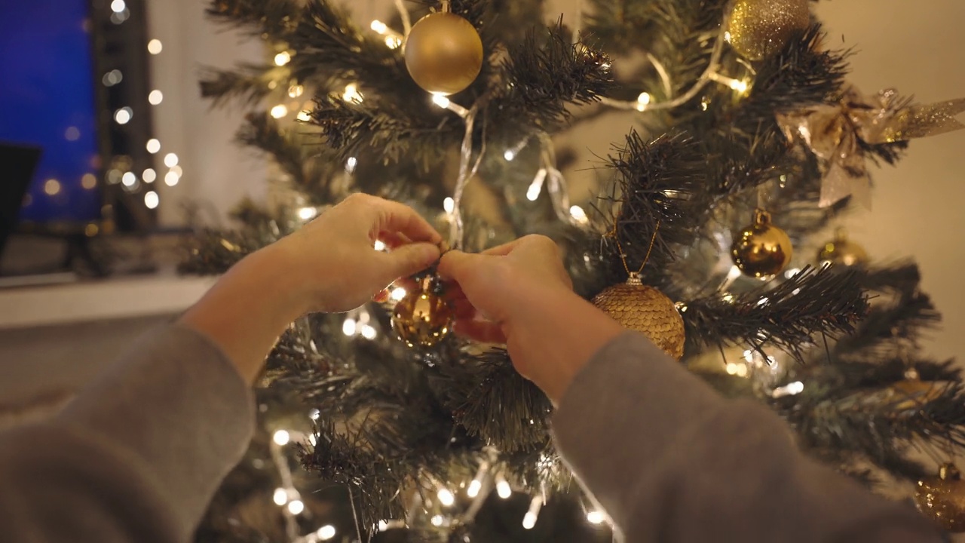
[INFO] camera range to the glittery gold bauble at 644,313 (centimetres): 60.2
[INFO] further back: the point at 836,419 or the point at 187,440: point at 836,419
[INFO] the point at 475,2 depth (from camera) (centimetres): 69.1
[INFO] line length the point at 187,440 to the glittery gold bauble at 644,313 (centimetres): 35.7
